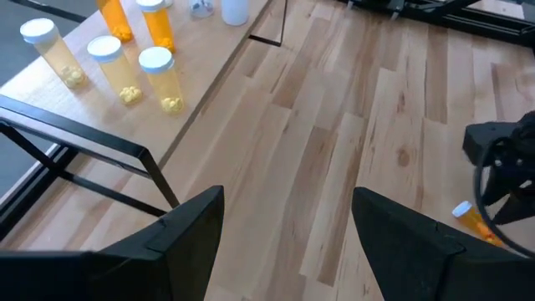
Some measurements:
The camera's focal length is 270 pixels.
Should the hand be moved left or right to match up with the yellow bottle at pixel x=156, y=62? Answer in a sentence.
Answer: Aligning the TCP with the yellow bottle at pixel x=156, y=62 requires a shift to the left.
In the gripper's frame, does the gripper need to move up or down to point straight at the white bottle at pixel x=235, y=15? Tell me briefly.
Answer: Go up.
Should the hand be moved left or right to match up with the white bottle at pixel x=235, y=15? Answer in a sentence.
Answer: Aligning the TCP with the white bottle at pixel x=235, y=15 requires a shift to the left.
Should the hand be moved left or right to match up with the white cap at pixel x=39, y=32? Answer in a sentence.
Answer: Aligning the TCP with the white cap at pixel x=39, y=32 requires a shift to the left.
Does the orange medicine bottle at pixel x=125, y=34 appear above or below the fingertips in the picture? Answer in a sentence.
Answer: In the picture, the orange medicine bottle at pixel x=125, y=34 is above the fingertips.
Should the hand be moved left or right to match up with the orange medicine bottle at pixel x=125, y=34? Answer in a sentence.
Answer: Aligning the TCP with the orange medicine bottle at pixel x=125, y=34 requires a shift to the left.
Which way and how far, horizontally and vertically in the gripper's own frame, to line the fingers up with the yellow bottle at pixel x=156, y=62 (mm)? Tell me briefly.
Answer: It's 101 millimetres left and 50 millimetres up.
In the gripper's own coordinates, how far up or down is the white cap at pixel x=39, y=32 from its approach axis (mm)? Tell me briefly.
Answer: The gripper should go 74 millimetres up.
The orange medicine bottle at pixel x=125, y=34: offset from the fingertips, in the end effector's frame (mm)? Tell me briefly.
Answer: You'd move 179 millimetres left, 78 millimetres up and 246 millimetres forward.
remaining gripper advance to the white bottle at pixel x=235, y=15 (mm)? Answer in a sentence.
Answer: Along the tool axis, the white bottle at pixel x=235, y=15 sits beyond the tool tip by 281 millimetres.
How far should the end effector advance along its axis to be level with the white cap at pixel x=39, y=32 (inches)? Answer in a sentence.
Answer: The approach depth from the fingertips to the white cap at pixel x=39, y=32 is about 6.0 inches.
